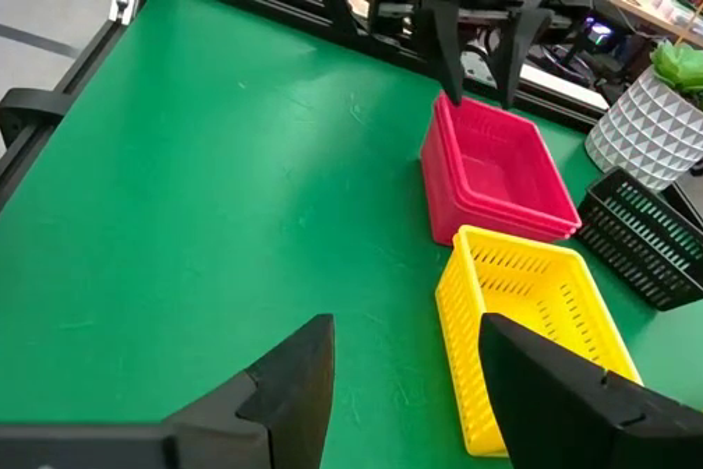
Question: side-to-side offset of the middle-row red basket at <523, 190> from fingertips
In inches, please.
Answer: The lateral move that lines the hand up with the middle-row red basket at <523, 190> is 5.5in right.

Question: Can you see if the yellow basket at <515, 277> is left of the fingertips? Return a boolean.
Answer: false

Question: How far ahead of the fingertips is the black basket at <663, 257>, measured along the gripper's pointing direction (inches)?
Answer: Ignoring sideways offset, the black basket at <663, 257> is ahead of the fingertips along the approach axis by 11.8in.

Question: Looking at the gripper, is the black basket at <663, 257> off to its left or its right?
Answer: To bring the tool in line with the black basket at <663, 257>, nudge it right.

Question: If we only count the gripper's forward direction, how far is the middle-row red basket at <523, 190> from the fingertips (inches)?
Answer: In the gripper's forward direction, the gap from the tips to the middle-row red basket at <523, 190> measures 13.0in.

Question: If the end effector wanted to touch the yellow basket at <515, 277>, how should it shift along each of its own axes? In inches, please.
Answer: The hand-frame displacement from the fingertips to the yellow basket at <515, 277> is 4.2in right, 3.3in down and 8.9in forward.

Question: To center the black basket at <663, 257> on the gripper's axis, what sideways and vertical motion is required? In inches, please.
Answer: To line the gripper up with the black basket at <663, 257> in its own frame, it should move 10.6in right and 3.8in down.

